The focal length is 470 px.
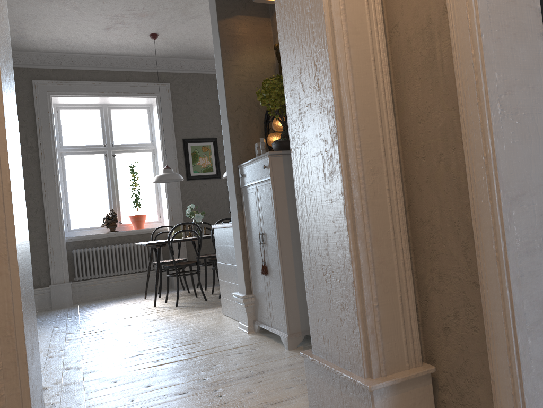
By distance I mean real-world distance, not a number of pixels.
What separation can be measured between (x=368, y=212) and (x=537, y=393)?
685 millimetres

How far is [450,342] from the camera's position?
4.93 feet

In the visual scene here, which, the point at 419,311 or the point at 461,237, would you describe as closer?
the point at 461,237

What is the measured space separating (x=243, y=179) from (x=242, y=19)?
51.6 inches

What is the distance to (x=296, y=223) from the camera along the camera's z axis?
3.13m

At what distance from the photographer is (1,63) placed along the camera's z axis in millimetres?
1175

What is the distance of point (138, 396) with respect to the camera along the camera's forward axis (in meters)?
2.48

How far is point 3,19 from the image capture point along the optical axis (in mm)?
1325

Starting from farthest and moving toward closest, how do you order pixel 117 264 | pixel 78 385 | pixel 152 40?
pixel 117 264
pixel 152 40
pixel 78 385

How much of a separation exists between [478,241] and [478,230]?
0.10 feet

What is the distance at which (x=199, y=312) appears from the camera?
467cm

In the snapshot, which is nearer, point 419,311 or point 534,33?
point 534,33

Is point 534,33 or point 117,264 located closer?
point 534,33

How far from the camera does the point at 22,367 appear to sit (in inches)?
44.0

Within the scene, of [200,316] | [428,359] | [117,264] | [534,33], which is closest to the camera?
[534,33]

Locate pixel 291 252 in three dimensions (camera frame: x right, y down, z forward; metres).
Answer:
(0.00, 0.32, 3.10)

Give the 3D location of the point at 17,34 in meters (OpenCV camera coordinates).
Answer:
(-3.20, -1.97, 5.48)

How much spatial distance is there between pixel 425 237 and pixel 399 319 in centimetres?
28

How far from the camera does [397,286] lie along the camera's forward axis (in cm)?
156

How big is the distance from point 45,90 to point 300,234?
5.65 meters

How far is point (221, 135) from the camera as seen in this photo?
7157 millimetres

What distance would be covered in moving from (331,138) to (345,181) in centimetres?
16

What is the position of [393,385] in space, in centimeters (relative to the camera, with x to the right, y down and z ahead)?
(32, 58, 149)
